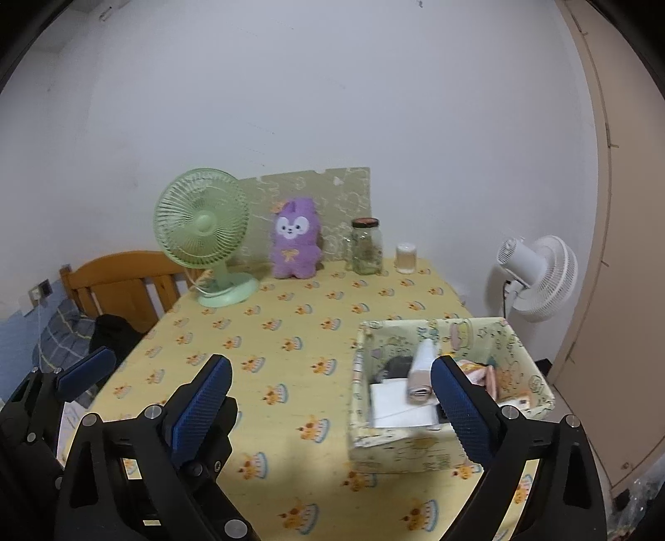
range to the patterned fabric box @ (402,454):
0.183 meters
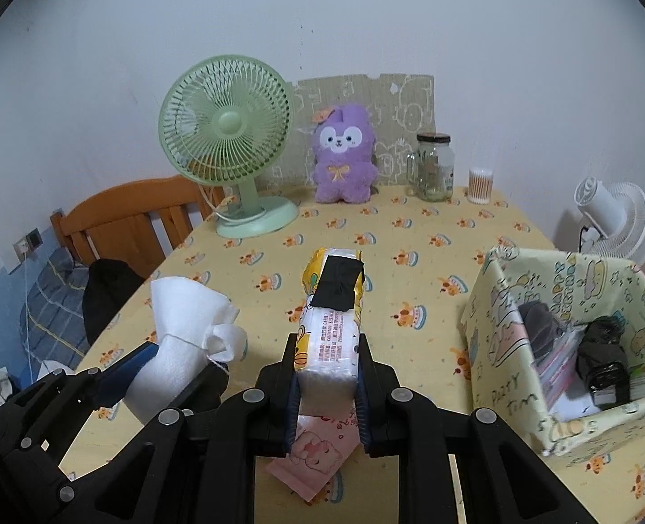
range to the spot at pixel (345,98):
0.565 meters
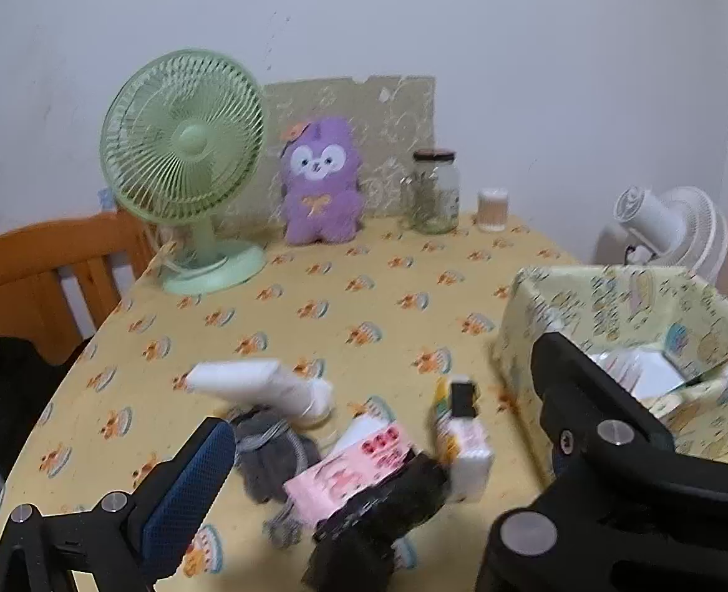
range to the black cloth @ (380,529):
0.170 meters
